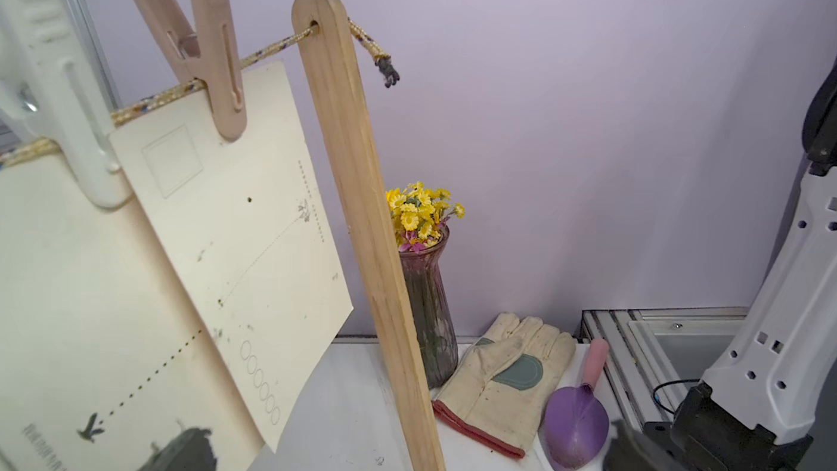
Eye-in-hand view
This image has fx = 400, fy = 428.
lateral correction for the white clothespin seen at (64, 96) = Left by 102 millimetres.
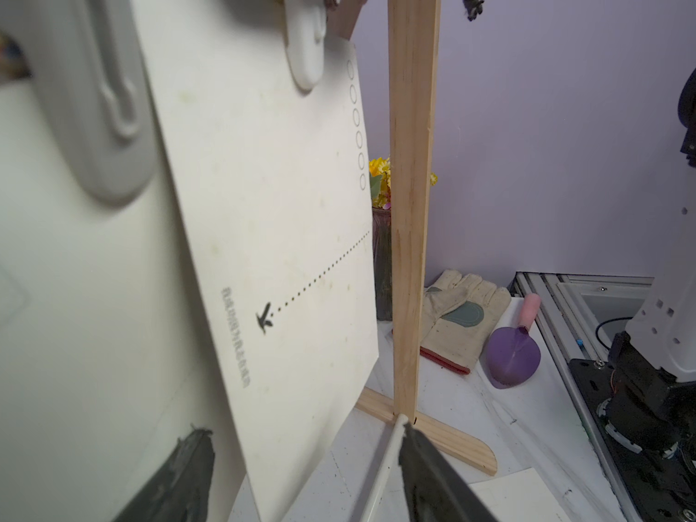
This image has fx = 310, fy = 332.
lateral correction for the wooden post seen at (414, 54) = Right by 62 millimetres.
